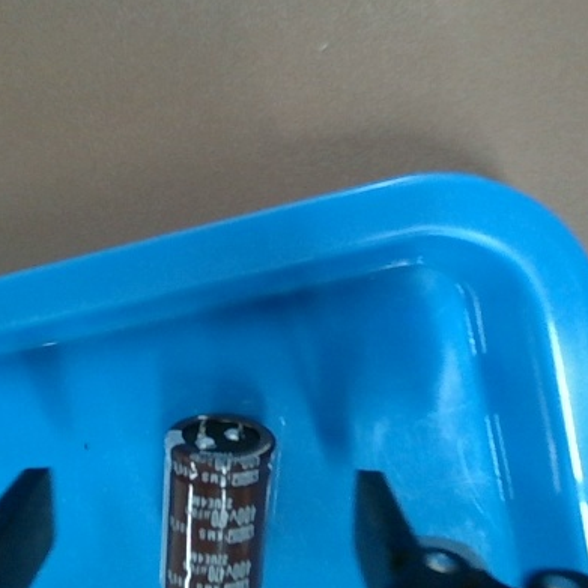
<question>The dark brown cylindrical capacitor is the destination. Which way should the tray near x=409, y=324 be pushed: left or right?</question>
<answer>left</answer>
<question>Please state whether the tray near x=409, y=324 is down or up from the dark brown cylindrical capacitor in the image frame.</question>
<answer>up</answer>
